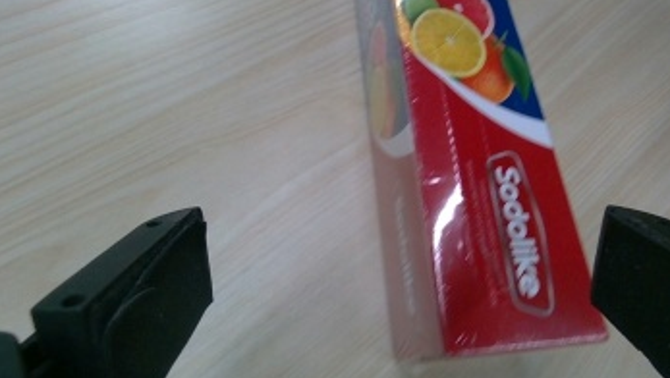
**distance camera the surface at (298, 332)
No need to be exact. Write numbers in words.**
One hundred fifty-seven millimetres.

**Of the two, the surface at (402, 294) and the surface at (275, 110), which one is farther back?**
The surface at (275, 110).

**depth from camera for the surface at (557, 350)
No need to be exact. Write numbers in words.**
One hundred sixty-five millimetres.

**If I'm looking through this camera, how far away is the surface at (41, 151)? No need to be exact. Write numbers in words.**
One hundred seventy-five millimetres.

